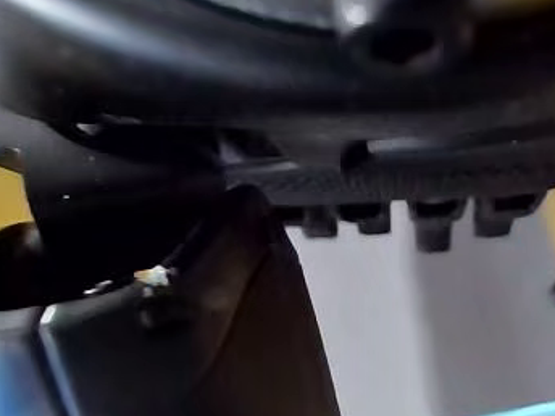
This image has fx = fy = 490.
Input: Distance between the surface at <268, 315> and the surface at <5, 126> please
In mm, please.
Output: 44 mm.
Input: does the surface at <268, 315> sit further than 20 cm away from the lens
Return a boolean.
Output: False
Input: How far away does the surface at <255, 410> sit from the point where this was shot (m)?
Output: 0.061 m.
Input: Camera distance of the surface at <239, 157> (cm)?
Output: 7.2 cm.
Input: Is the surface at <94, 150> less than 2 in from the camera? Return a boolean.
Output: False
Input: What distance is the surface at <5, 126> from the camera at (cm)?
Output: 7.5 cm.
